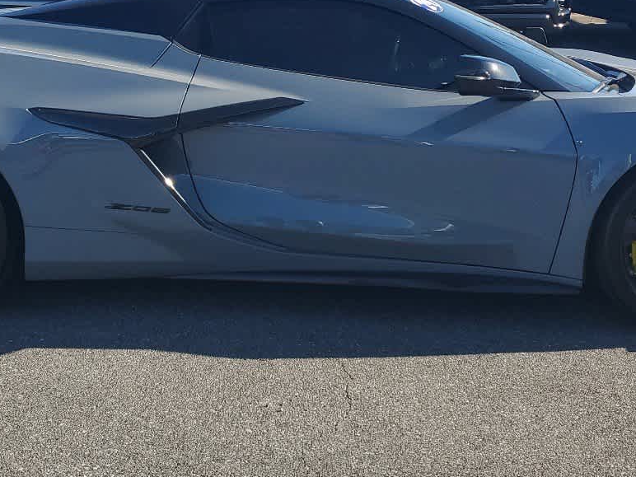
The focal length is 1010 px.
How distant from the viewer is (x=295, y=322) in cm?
410

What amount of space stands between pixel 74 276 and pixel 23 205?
350 millimetres

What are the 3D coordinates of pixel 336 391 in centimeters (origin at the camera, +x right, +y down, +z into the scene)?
(6, 52, 352)

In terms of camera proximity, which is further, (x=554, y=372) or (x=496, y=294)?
(x=496, y=294)

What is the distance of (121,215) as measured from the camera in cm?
387

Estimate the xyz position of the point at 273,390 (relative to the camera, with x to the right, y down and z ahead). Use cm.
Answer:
(-16, 52, 352)

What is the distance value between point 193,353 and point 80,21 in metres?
1.45

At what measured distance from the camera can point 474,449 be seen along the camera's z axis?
3.16m

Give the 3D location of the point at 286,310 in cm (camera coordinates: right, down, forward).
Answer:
(-13, 29, 422)

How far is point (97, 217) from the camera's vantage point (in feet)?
12.7

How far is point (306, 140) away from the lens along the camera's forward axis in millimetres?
3827

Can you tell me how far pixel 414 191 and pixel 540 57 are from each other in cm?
92

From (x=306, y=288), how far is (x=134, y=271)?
0.84 metres

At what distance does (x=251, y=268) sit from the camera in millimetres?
3962

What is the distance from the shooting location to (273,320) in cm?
412

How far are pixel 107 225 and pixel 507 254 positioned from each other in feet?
5.07

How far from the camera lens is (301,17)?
4022mm

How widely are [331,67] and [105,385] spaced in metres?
1.48

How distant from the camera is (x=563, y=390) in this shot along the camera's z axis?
11.7ft
